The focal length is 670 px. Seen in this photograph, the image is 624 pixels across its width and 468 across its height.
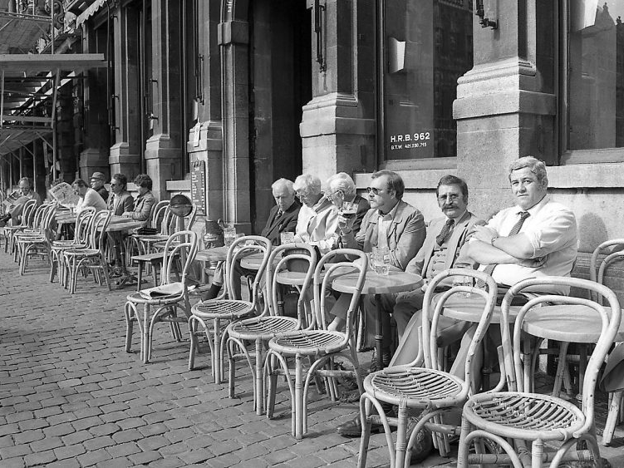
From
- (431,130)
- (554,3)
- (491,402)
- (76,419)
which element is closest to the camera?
(491,402)

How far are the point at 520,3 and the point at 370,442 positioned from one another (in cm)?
372

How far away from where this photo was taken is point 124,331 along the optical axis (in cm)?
640

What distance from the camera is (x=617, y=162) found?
5079 millimetres

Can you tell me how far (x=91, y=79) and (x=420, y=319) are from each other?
47.3 feet

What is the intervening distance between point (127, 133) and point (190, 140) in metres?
4.40

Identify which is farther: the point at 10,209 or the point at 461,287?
the point at 10,209

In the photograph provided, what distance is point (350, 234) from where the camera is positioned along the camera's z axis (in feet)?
17.7

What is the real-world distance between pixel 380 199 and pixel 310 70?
555 centimetres

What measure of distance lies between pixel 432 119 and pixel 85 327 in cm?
417

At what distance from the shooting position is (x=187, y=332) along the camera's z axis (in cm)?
632

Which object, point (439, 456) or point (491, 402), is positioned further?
point (439, 456)

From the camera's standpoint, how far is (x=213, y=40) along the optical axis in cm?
1004

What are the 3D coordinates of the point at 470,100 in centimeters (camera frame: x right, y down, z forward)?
(134, -113, 564)

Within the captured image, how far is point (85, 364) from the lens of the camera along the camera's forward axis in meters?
5.25

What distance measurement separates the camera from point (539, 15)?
5390mm

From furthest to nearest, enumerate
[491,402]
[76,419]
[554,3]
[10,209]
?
[10,209] > [554,3] > [76,419] > [491,402]

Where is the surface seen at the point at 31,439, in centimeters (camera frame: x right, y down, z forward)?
(-157, 115, 374)

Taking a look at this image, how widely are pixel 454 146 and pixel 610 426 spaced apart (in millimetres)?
3910

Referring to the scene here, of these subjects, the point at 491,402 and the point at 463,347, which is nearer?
the point at 491,402

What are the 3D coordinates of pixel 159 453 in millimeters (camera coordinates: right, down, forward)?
(-807, 1158, 3534)

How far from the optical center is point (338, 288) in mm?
4106

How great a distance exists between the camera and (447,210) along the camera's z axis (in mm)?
4689
